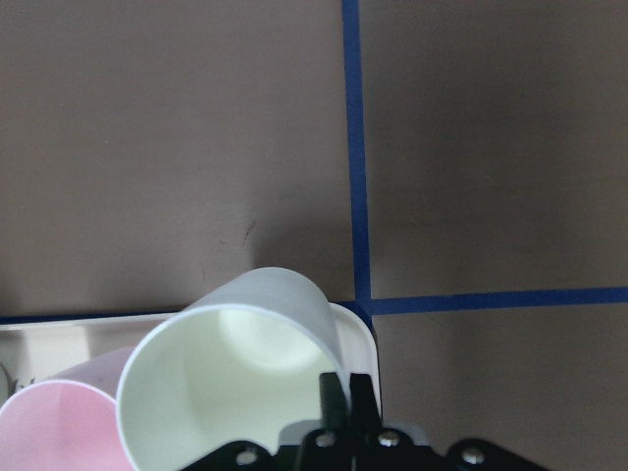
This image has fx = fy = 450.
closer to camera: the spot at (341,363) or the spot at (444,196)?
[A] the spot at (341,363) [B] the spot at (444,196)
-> A
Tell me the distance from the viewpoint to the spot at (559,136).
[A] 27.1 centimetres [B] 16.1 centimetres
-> A
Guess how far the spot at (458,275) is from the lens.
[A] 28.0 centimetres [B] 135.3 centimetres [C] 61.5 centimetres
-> A
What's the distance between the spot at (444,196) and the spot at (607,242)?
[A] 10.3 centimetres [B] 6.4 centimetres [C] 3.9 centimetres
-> A
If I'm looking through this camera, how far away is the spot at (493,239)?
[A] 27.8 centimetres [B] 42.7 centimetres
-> A
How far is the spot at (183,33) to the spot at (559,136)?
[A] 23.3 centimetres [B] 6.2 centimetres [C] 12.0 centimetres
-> A
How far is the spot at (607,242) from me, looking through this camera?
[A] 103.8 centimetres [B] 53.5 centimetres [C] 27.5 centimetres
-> C
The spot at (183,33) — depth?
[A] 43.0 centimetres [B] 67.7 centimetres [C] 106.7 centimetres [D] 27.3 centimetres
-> D
